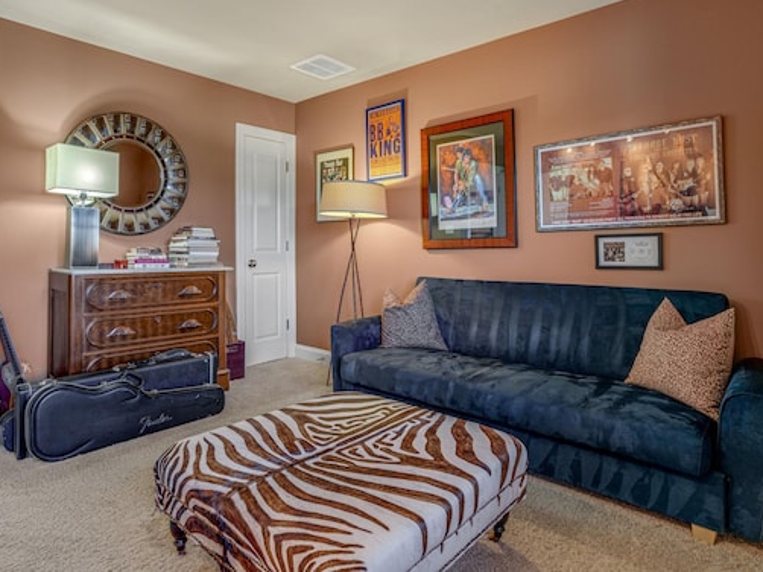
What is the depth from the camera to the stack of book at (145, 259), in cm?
342.6
